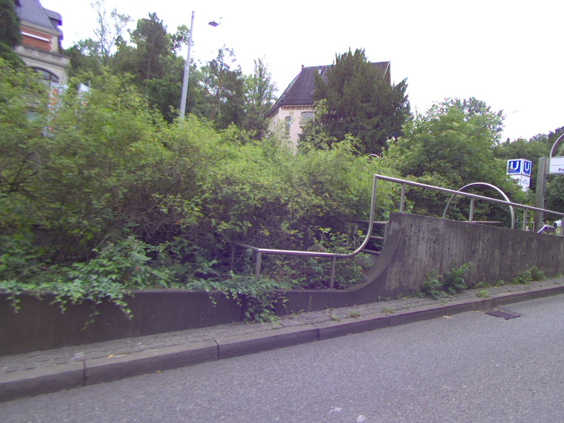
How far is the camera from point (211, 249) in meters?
5.50

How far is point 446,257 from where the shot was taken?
6127mm

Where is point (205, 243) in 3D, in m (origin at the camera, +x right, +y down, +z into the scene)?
(-1.07, 0.43, 5.30)

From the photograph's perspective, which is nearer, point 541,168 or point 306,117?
point 306,117

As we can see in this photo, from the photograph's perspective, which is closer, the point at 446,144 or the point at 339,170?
the point at 339,170

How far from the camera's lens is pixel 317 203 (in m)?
5.92

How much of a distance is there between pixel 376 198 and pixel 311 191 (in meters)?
1.19

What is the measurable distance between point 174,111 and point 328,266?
14.6ft

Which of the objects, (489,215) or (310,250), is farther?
(489,215)

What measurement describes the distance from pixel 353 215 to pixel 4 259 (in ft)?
16.2

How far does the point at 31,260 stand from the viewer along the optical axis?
199 inches

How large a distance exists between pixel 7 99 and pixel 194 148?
2264 millimetres

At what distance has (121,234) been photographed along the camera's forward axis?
4602 millimetres

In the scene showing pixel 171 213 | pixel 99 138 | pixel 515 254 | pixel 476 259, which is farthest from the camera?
pixel 515 254

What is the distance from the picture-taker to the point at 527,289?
254 inches

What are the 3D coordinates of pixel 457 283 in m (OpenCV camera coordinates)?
(2.88, 1.14, 5.97)

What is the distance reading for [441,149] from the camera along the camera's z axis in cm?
1044

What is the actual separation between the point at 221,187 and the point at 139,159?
3.43 ft

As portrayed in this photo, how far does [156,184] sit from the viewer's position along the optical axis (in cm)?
524

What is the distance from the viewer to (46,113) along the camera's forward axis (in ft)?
16.9

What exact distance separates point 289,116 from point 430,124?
5932 mm

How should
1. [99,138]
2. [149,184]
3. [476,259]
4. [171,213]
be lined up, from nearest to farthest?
1. [171,213]
2. [149,184]
3. [99,138]
4. [476,259]

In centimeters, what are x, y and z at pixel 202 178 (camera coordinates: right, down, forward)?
(-111, -45, 534)
